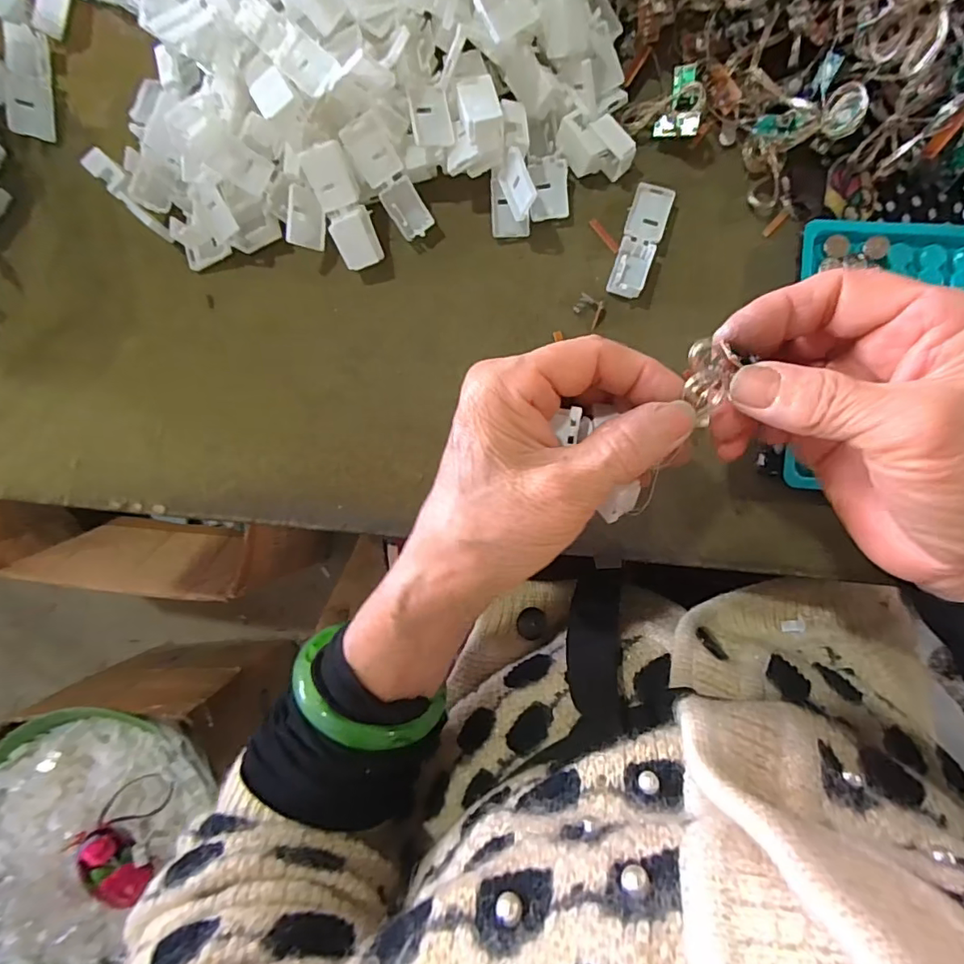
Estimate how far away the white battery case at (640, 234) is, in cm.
26.8
